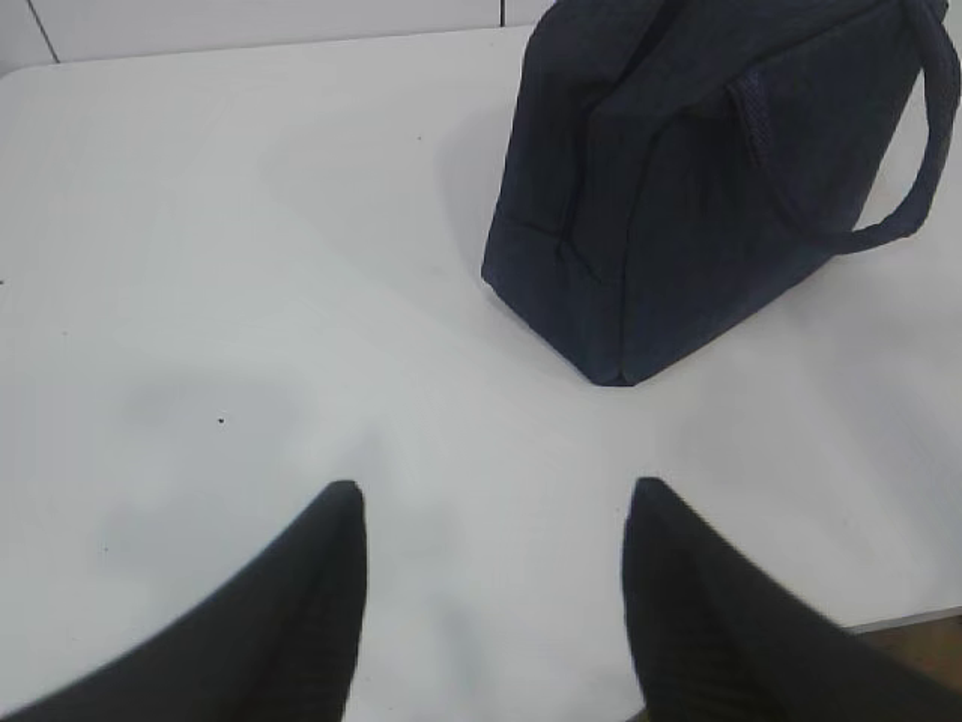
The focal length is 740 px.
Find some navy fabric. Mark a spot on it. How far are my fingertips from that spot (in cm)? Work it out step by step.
Where the fingertips would meet: pixel (498, 554), depth: about 12.0 cm
Navy fabric: pixel (699, 142), depth: about 33.8 cm
Forward = object depth - fingertip depth = 33.8 - 12.0 = 21.8 cm
Right of the fingertips: about 9.7 cm
Down from the fingertips: about -12.4 cm
Straight-line distance = sqrt(forward^2 + right^2 + down^2) = sqrt(21.8^2 + 9.7^2 + (-12.4)^2) = 26.9 cm
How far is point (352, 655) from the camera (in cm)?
11.0
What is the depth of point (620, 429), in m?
0.429
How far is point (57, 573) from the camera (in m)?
0.376
